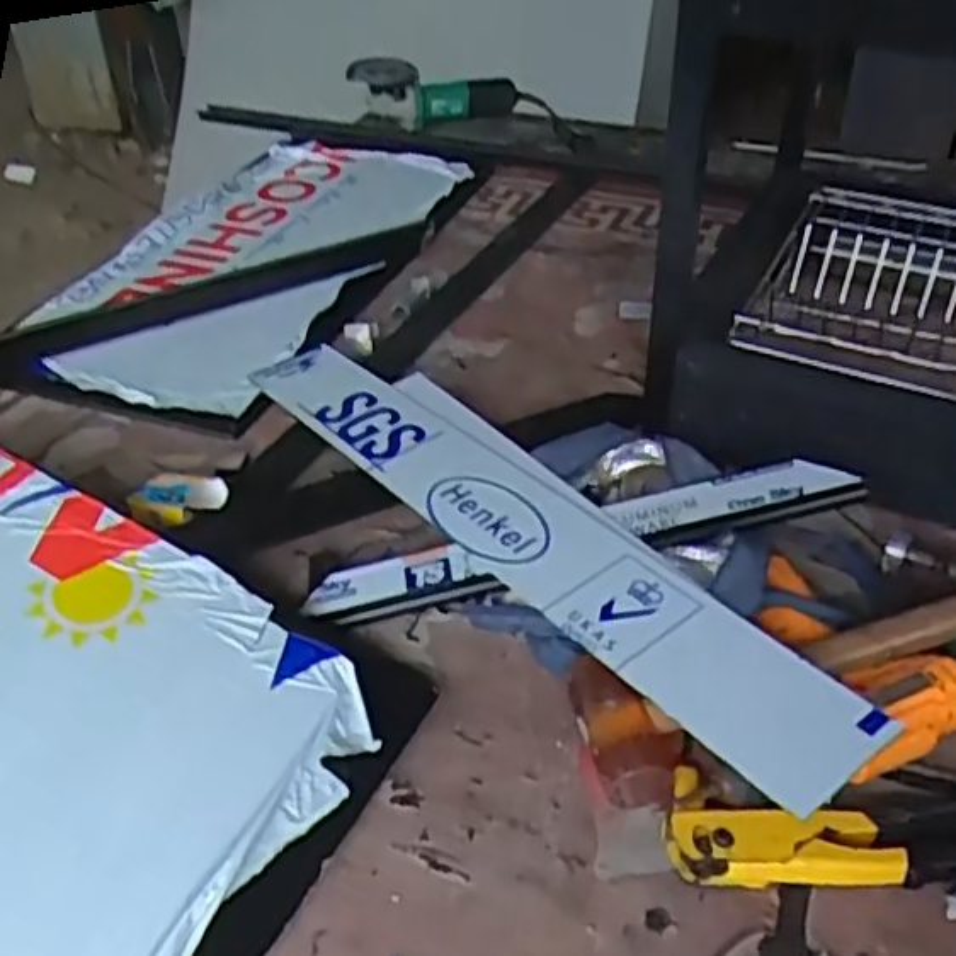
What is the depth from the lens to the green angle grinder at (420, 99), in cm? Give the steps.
Edge pixels: (345, 72), (517, 103)
True size across the line of sight ≈ 28.2 cm
Size in the image = √((517 - 345)² + (103 - 72)²) = 175 px
Focal length ≈ 1000 px
Distance from the camera = focal length × true size / size in the image = 1000 × 28.2 / 175 = 161.1 cm
